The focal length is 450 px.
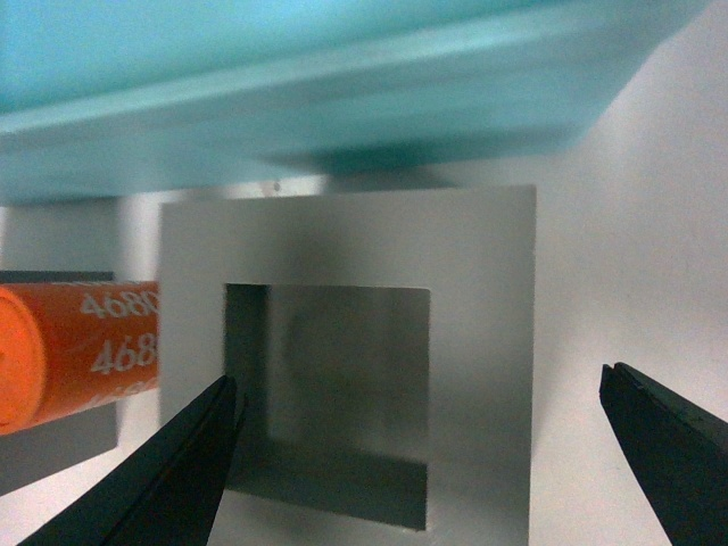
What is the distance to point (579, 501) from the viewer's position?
0.522 feet

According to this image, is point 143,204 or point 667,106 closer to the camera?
point 667,106

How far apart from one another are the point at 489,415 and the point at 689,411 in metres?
0.035

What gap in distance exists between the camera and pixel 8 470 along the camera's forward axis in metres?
0.180

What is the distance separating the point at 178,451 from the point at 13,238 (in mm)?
254

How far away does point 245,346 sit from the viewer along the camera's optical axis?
0.389 feet

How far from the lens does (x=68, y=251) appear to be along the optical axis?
241mm

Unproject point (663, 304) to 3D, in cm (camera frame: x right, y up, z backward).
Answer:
(10.0, -0.9, -15.1)

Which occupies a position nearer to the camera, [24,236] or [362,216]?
[362,216]

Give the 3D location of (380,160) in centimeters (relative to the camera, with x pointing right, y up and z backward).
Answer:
(0.6, 4.3, -16.5)

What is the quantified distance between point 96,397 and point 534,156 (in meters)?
0.173

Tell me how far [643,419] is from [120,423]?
23.0 centimetres

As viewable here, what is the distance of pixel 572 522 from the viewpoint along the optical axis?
160 mm

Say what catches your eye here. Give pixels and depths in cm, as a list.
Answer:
- square-recess cube (484,296): 9.4 cm
- orange cylinder (80,347): 14.1 cm

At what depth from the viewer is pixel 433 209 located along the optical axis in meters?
0.098

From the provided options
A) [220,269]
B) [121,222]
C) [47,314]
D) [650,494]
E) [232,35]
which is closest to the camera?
[650,494]

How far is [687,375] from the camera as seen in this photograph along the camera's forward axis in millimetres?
149

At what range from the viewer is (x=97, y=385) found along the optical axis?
146 millimetres
